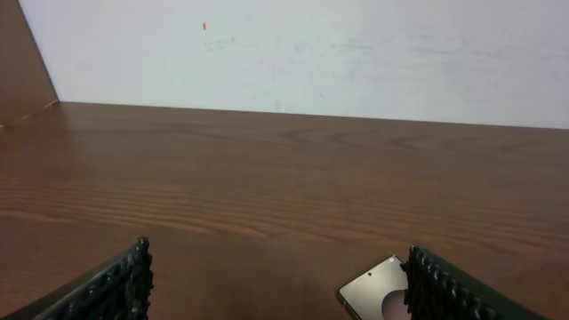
Please report the left/right offset of the phone from the gripper. Tell me briefly.
Answer: Looks like 7.8 cm right.
What forward advance puts the fingertips level with the phone? Tell me briefly.
Answer: Approx. 11.0 cm.
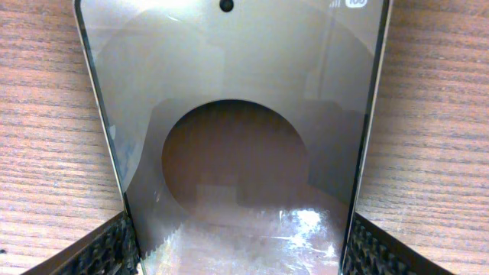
Please report the left/right offset of the phone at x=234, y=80 from the gripper. Tell me briefly.
Answer: Looks like 0.2 cm left.
